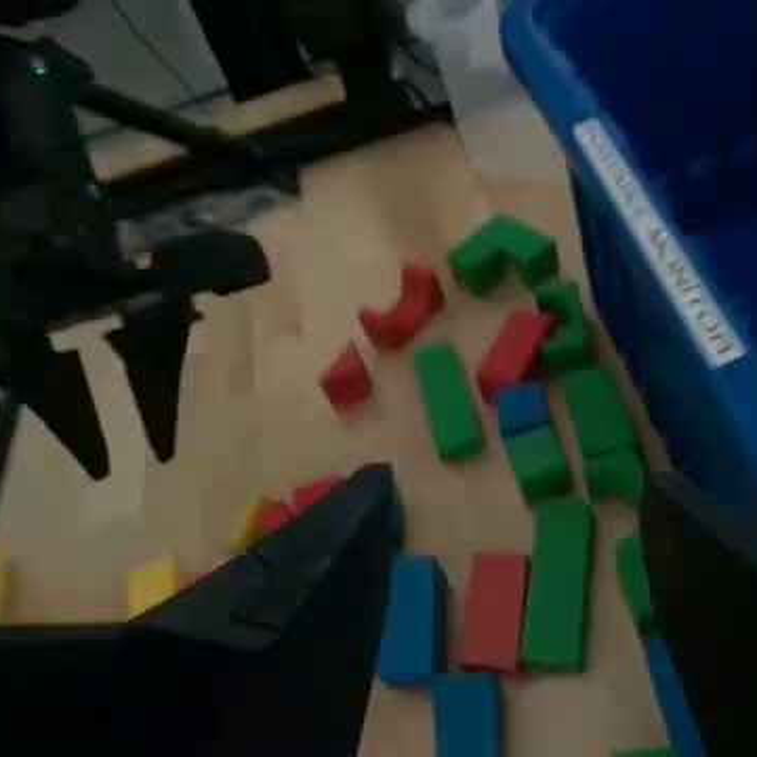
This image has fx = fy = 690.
> Quick check: width of the red block at 497,589? Answer in a sentence.
The span of the red block at 497,589 from edge to edge is 3.0 cm.
> Report the longest visible dimension of the red block at 497,589. Answer in a sentence.
The estimated length of the red block at 497,589 is 5.9 cm.
